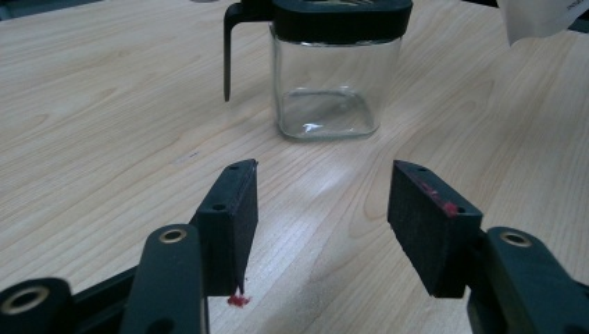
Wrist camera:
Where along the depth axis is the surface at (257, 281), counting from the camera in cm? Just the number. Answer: 13.1
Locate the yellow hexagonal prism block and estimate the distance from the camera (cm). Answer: no yellow hexagonal prism block visible
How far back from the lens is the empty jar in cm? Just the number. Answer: 17.1
